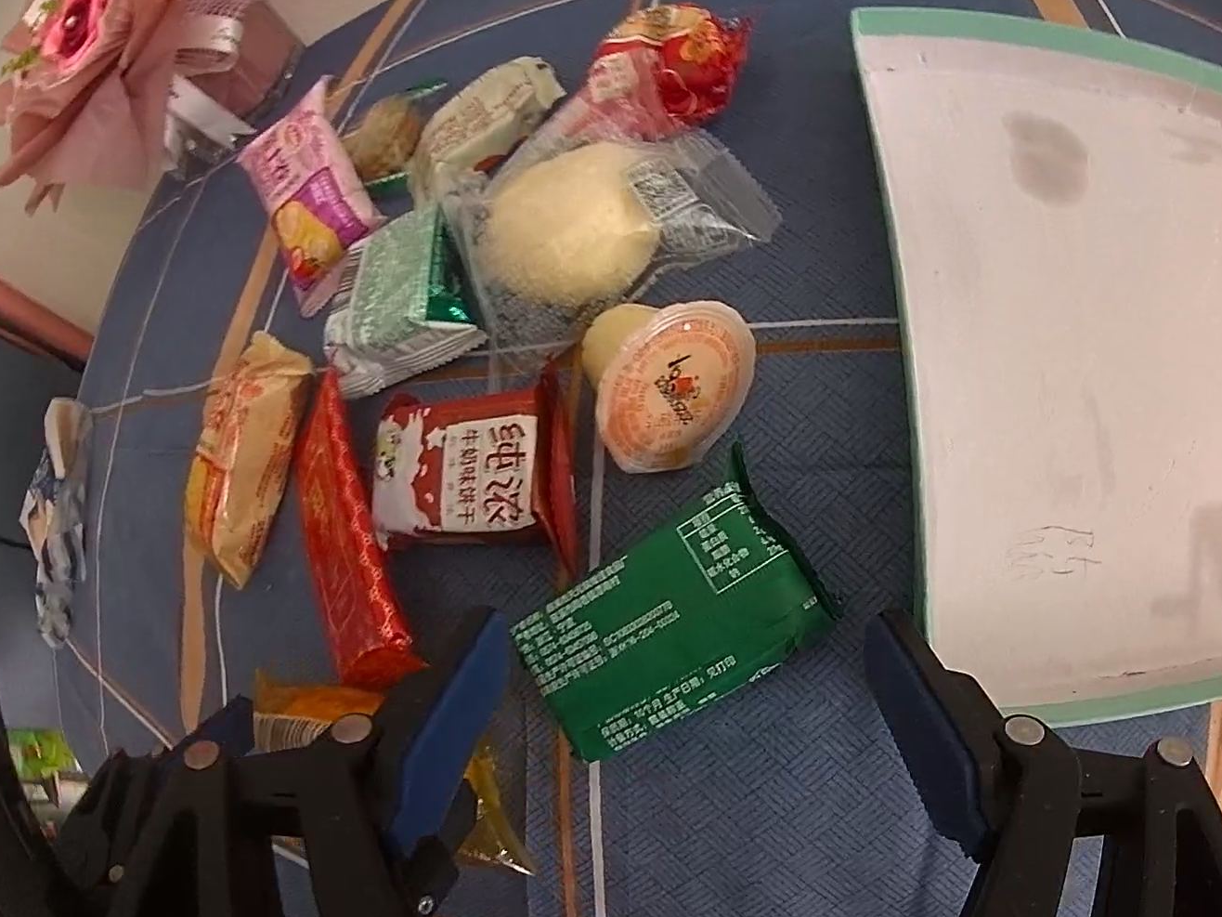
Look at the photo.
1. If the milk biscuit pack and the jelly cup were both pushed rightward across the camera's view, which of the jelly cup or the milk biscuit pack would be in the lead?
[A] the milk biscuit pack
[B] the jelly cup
[B]
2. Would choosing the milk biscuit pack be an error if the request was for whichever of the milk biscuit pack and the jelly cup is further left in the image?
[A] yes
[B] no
[B]
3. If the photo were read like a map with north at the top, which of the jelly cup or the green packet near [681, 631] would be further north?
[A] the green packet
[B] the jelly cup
[B]
